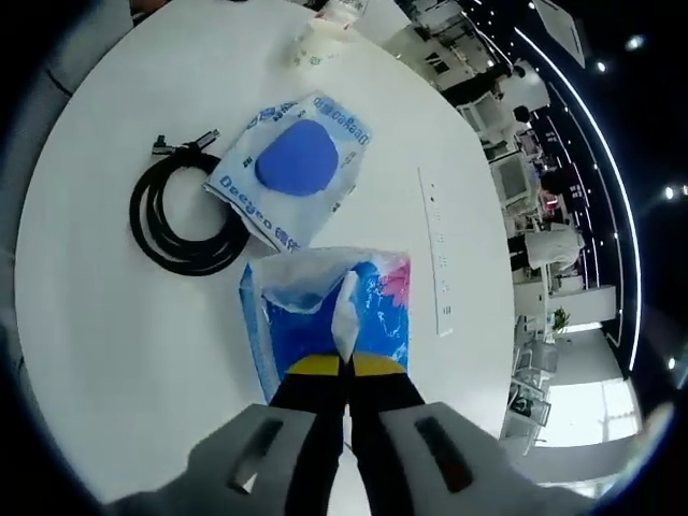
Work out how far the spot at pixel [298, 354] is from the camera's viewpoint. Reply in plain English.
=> Along the camera's viewing axis, the spot at pixel [298, 354] is 0.109 m out.
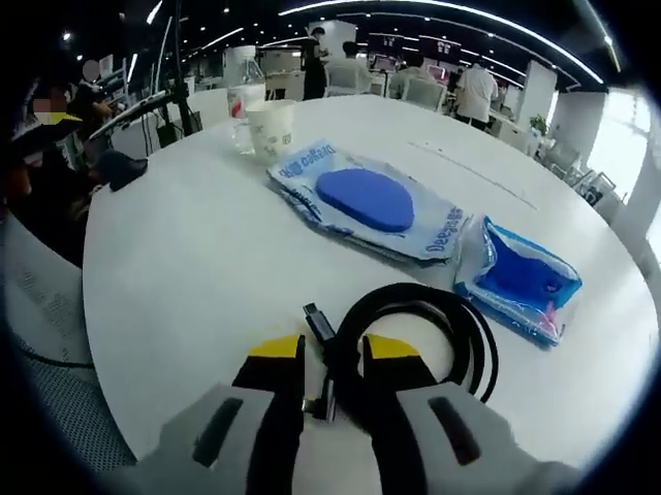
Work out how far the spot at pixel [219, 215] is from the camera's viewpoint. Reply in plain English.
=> Along the camera's viewing axis, the spot at pixel [219, 215] is 0.206 m out.
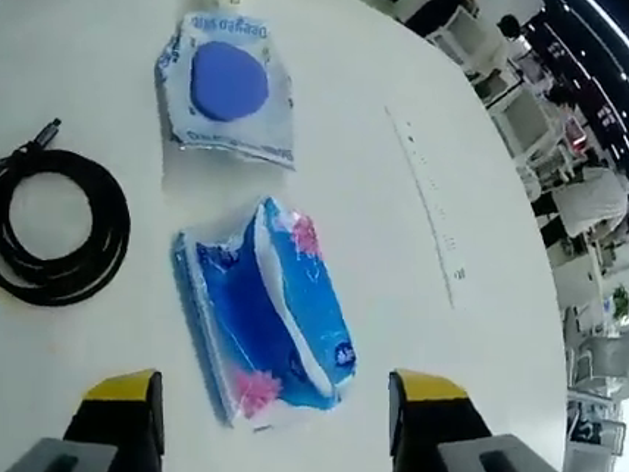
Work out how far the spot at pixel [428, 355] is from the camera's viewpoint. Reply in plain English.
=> Along the camera's viewing axis, the spot at pixel [428, 355] is 0.282 m out.
